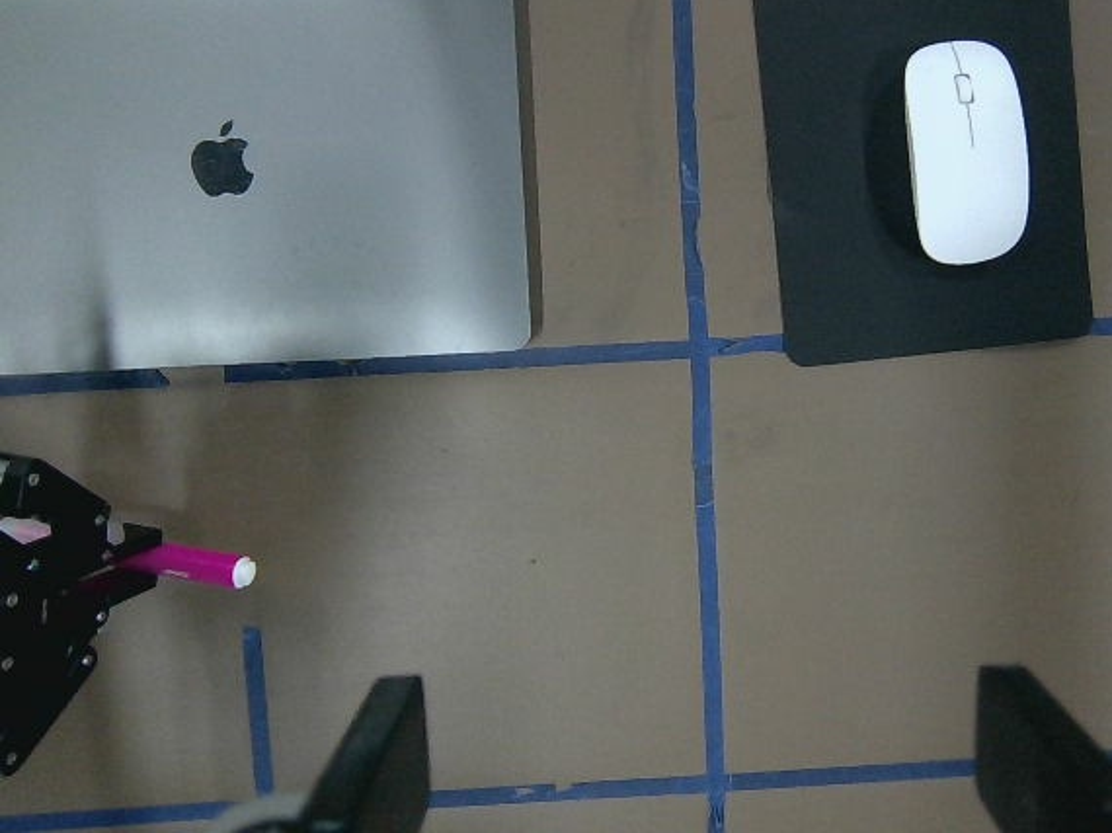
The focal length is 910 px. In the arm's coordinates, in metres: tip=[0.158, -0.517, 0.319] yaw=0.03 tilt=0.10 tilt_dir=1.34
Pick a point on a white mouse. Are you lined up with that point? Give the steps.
White mouse: at (964, 110)
Spot straight below the gripper: (641, 474)
Offset right in the picture ≈ 0.160 m
Offset up in the picture ≈ 0.179 m
Picture right, in the arm's axes = (cos(yaw), sin(yaw)) = (cos(0.03), sin(0.03)) = (1.000, 0.030)
Picture up, in the arm's axes = (-sin(yaw), cos(yaw)) = (-0.030, 1.000)
Move = offset right * picture right + offset up * picture up = 0.160 * (1.000, 0.030) + 0.179 * (-0.030, 1.000) = (0.155, 0.184) m
Goal = tip + move = (0.158, -0.517) + (0.155, 0.184) = (0.313, -0.333) m
Distance to move = sqrt(0.155^2 + 0.184^2) = 0.241 m
Lined up (within 0.02 m)? 0.241 >= 0.02, so no
